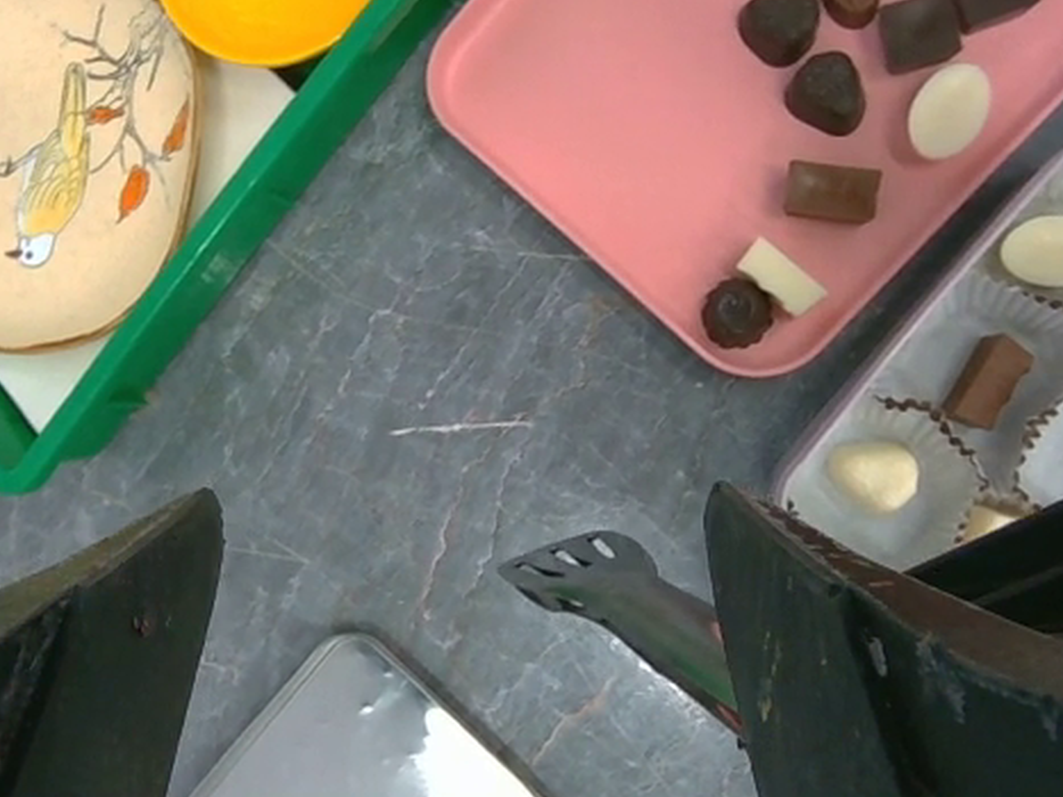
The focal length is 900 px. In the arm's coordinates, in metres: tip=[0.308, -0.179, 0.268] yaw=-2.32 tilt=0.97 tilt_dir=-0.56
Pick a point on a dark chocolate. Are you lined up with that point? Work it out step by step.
Dark chocolate: at (827, 89)
Spot straight below the gripper: (622, 475)
Offset right in the image: about 0.088 m
Offset up in the image: about 0.157 m
Image right, in the arm's axes = (cos(yaw), sin(yaw)) = (cos(-2.32), sin(-2.32)) = (-0.681, -0.732)
Image up, in the arm's axes = (-sin(yaw), cos(yaw)) = (0.732, -0.681)
Move = offset right * image right + offset up * image up = 0.088 * (-0.681, -0.732) + 0.157 * (0.732, -0.681) = (0.055, -0.171) m
New position = tip + move = (0.308, -0.179) + (0.055, -0.171) = (0.363, -0.350) m
Length of the move = sqrt(0.055^2 + (-0.171)^2) = 0.180 m
Lined up (within 0.02 m)? 0.180 >= 0.02, so no
